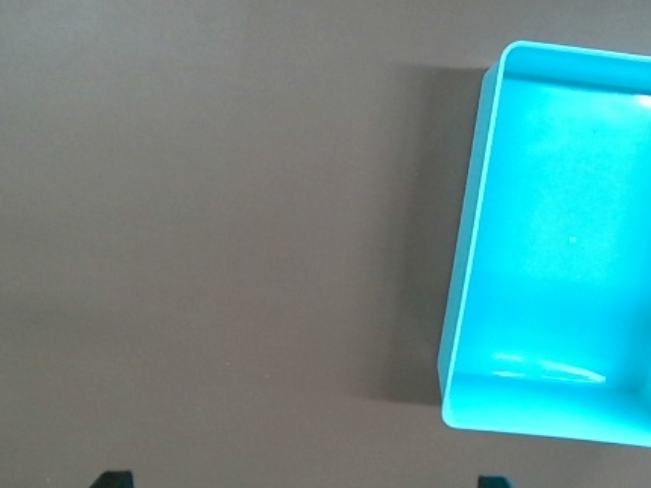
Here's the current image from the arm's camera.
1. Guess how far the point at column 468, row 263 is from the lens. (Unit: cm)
47.5 cm
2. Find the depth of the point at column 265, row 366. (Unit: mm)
605 mm
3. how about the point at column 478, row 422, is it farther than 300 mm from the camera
yep
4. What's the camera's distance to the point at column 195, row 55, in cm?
54.9 cm
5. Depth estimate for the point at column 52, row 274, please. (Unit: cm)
59.5 cm
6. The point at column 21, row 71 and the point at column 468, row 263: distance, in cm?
44.3 cm
